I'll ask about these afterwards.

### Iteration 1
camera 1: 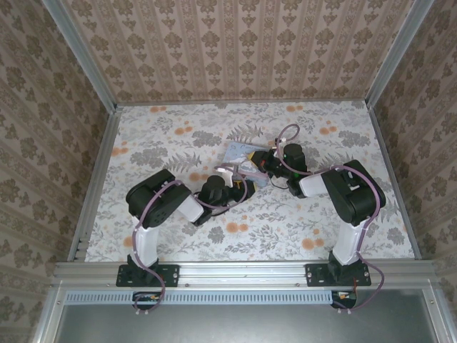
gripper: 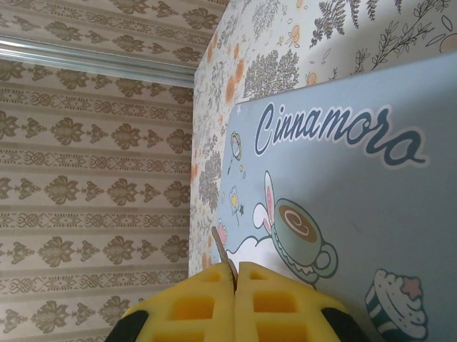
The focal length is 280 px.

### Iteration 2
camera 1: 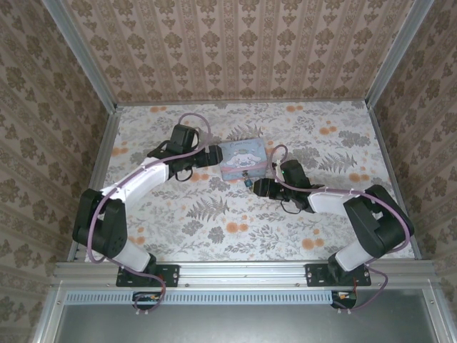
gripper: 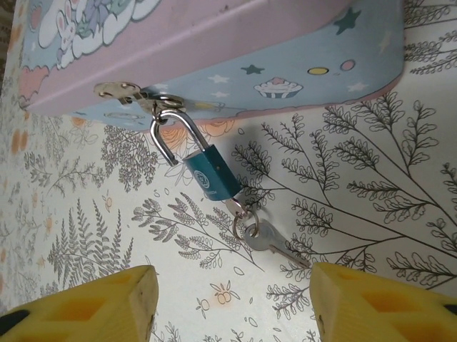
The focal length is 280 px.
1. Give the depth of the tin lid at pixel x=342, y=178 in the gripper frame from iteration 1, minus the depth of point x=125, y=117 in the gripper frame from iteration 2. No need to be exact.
-3 in
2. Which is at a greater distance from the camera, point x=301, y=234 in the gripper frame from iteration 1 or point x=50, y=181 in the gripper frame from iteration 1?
Point x=50, y=181 in the gripper frame from iteration 1
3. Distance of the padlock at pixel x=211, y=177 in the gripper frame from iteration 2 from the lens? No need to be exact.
5 in
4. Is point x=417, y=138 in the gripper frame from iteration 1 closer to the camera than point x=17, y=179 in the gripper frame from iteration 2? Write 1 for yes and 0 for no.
1
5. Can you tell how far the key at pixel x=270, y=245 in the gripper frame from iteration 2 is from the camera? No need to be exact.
5 in
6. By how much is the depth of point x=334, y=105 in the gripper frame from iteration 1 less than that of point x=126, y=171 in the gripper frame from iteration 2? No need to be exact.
5 in
